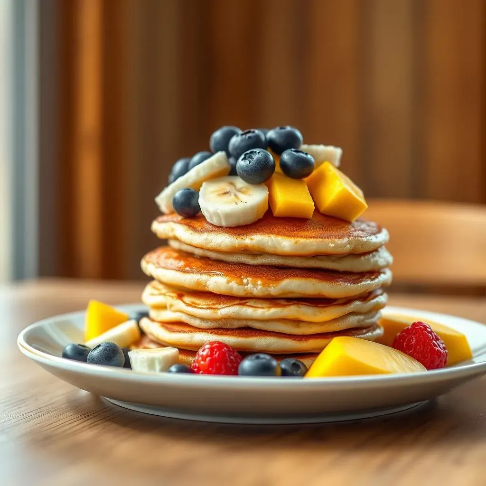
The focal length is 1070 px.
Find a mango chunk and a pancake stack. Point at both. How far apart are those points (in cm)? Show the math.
Mango chunk: pixel (360, 359), depth ≈ 39.1 cm
Pancake stack: pixel (265, 284), depth ≈ 43.2 cm
Gap across the image ≈ 4.3 cm
Depth gap = 43.2 - 39.1 = 4.1 cm
Distance = √(gap across the image² + depth gap²) = √(4.3² + 4.1²) = 5.9 cm
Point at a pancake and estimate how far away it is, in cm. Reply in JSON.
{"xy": [256, 277], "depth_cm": 43.4}
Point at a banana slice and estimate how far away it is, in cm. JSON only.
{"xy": [194, 179], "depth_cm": 47.5}
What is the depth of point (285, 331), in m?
0.435
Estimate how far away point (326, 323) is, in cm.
44.2
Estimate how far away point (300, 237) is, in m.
0.435
